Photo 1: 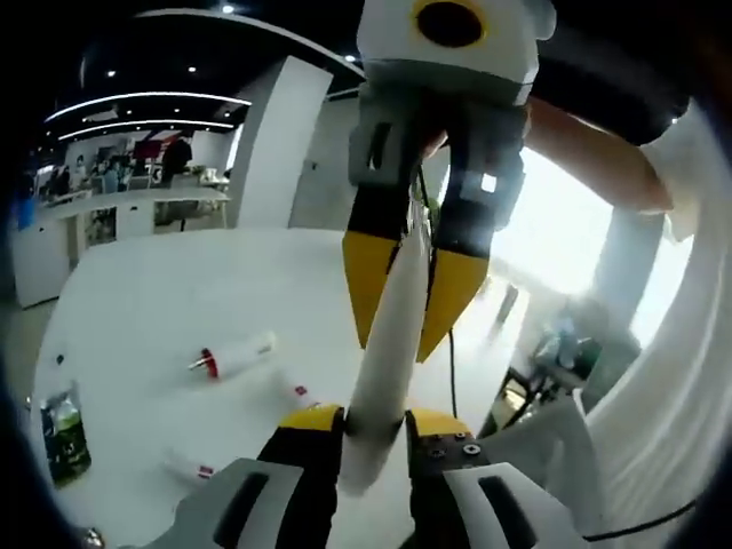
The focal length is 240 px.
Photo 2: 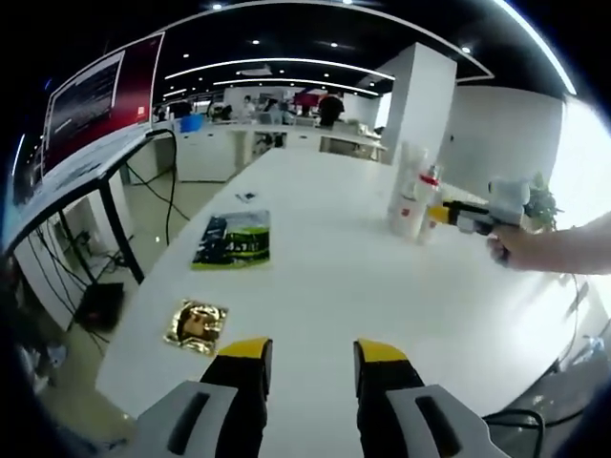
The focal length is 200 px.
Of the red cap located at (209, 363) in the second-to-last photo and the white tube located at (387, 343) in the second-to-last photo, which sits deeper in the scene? That's the red cap.
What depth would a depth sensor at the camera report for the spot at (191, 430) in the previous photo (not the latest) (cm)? The camera is 19.8 cm from the spot at (191, 430) in the previous photo (not the latest).
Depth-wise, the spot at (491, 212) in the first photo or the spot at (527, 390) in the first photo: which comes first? The spot at (491, 212) in the first photo, by the look of it.
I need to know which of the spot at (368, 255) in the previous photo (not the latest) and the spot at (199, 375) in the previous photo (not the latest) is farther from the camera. The spot at (199, 375) in the previous photo (not the latest), it's more distant.
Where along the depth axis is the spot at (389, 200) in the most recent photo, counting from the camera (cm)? Close to 54.8 cm.
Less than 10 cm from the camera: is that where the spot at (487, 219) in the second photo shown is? Nope.
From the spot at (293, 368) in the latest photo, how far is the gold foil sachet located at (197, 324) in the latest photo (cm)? Just about 11.4 cm.
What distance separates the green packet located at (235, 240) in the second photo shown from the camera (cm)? The green packet located at (235, 240) in the second photo shown sits about 30.6 cm away.
